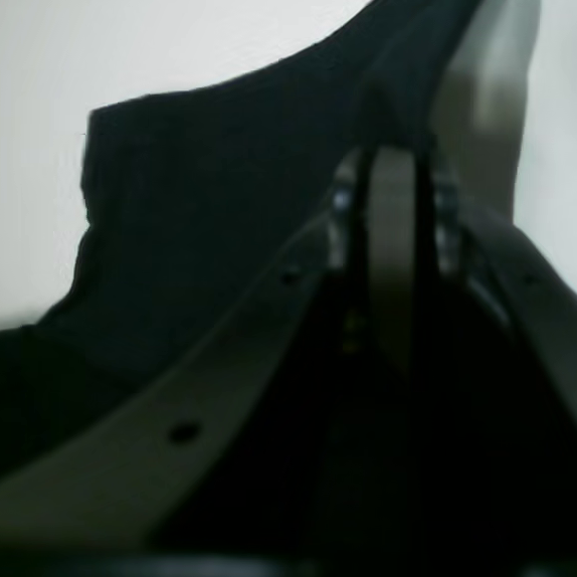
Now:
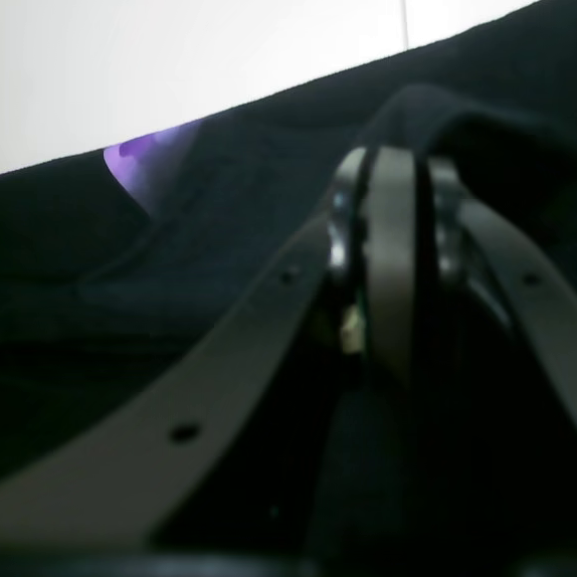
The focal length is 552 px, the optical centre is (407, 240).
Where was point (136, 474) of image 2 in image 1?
on the gripper
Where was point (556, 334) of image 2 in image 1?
on the gripper
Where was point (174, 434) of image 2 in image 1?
on the gripper
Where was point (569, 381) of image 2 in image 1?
on the gripper
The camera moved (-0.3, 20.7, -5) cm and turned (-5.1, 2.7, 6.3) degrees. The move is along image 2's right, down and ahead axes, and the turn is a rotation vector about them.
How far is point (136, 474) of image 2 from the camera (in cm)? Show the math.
In image 1: it moves with the camera, so can't triangulate
Depth ≈ 5.3 cm
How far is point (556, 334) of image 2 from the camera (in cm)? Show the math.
In image 1: it moves with the camera, so can't triangulate
Depth ≈ 7.4 cm
